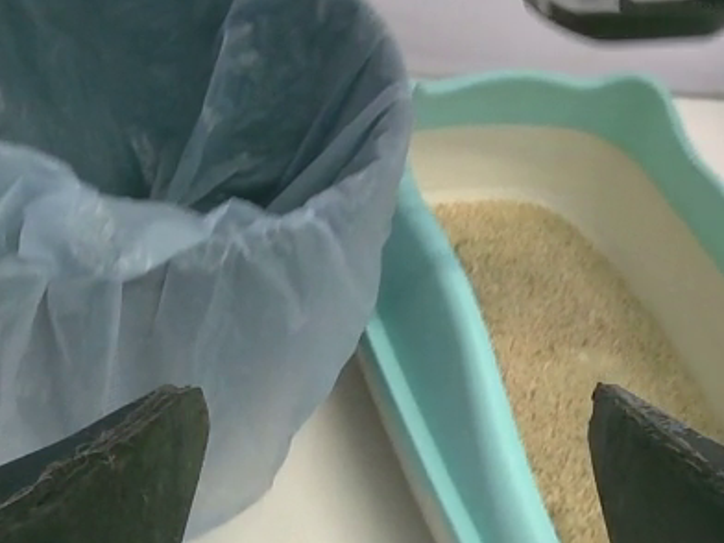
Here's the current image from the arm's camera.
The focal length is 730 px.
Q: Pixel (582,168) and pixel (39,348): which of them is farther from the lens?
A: pixel (582,168)
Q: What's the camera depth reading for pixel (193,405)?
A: roughly 14.3 centimetres
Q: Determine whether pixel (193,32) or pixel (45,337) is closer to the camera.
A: pixel (45,337)
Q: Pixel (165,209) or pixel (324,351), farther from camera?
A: pixel (324,351)
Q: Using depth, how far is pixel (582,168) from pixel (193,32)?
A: roughly 40.6 centimetres
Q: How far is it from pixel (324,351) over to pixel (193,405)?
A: roughly 16.2 centimetres
